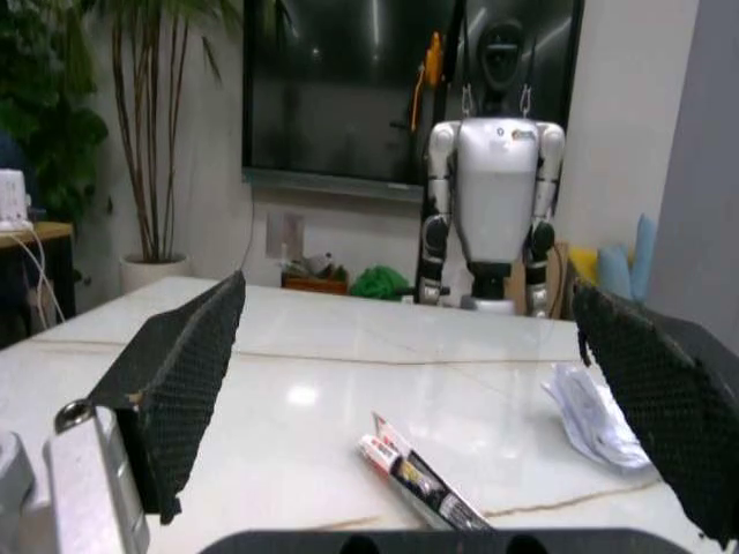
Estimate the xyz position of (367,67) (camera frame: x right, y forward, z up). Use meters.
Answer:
(0.008, 2.217, 0.934)

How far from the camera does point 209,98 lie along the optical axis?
2.365 meters

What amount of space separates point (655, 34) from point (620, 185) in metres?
0.657

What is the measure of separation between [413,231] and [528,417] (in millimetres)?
1972

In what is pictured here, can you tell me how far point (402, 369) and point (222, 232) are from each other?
219.1cm

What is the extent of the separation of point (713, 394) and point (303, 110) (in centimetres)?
236.6

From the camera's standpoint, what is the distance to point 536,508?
0.367m

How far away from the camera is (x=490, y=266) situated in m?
0.975

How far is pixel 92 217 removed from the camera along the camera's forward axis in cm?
253.5

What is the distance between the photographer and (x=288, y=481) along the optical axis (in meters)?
0.366

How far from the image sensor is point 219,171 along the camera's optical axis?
2.456 m

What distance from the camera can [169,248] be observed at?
2403 mm

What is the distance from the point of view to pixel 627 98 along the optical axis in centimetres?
221.9

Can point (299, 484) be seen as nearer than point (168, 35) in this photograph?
Yes

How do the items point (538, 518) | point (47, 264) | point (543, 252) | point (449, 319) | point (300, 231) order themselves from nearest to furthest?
1. point (538, 518)
2. point (449, 319)
3. point (543, 252)
4. point (47, 264)
5. point (300, 231)

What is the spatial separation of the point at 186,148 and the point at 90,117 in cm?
53.2

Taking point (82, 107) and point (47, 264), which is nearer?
point (47, 264)

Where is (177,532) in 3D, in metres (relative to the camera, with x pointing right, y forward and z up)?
(-0.152, 0.298, -0.154)

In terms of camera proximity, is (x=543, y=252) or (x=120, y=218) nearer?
(x=543, y=252)

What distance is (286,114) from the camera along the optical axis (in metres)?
2.271

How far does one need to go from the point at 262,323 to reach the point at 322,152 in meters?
1.708

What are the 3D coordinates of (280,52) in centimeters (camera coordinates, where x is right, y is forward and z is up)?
(-51.3, 221.3, 100.0)

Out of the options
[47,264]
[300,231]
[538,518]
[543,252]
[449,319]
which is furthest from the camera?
[300,231]
